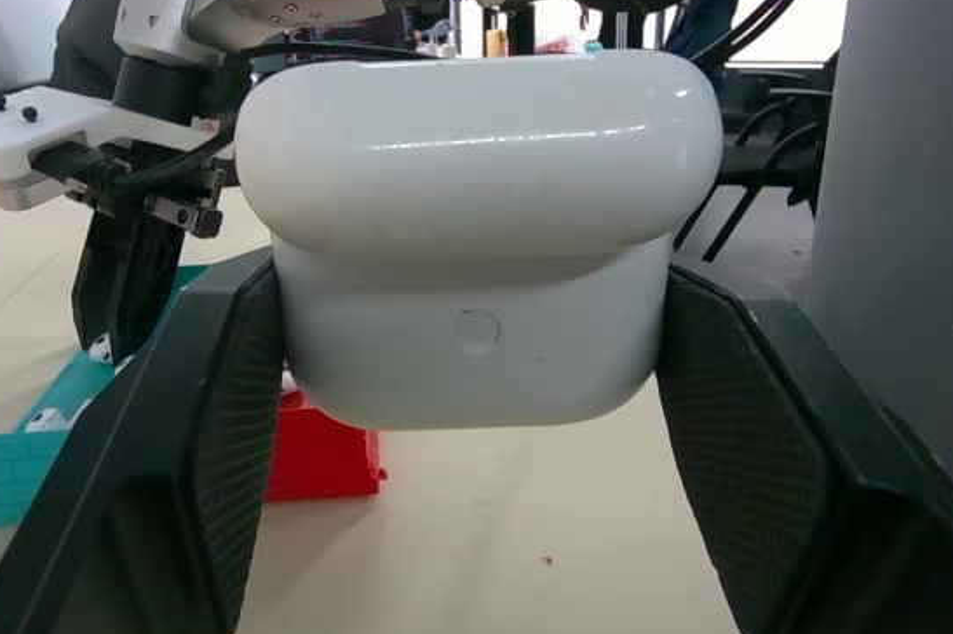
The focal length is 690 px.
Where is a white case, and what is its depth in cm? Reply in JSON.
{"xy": [473, 242], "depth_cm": 7.5}
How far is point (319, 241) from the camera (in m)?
0.077
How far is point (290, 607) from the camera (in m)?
0.218
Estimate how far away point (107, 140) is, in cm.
28.2
